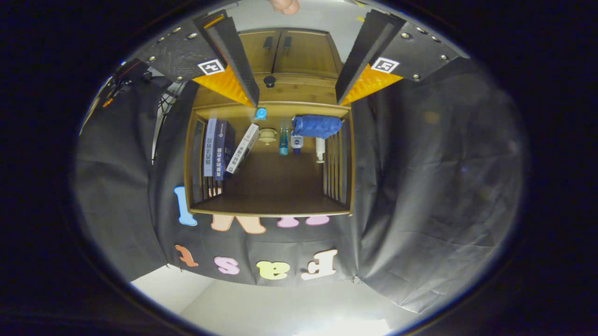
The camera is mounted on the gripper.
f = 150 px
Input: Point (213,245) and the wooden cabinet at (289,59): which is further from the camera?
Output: Point (213,245).
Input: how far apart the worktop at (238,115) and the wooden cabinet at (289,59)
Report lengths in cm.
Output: They're about 31.4cm apart.
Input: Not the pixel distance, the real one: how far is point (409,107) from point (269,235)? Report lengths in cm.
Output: Roughly 115.5cm.
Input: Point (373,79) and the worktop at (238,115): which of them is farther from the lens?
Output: It would be the worktop at (238,115).
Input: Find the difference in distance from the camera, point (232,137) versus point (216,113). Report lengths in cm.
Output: Just about 23.2cm.
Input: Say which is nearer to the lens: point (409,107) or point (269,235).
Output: Point (409,107) is the nearer one.
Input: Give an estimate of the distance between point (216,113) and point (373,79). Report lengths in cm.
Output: They're about 52.2cm apart.
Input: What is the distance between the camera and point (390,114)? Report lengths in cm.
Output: 71.9cm from the camera.
